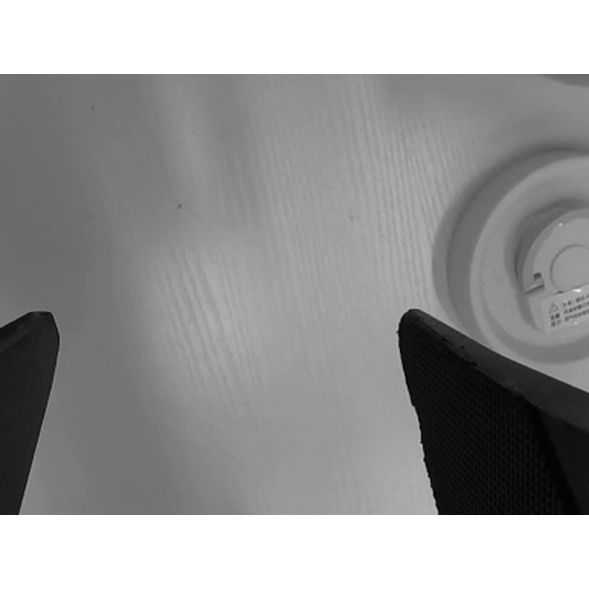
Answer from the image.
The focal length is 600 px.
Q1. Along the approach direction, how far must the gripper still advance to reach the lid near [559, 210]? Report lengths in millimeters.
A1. ~125 millimeters.

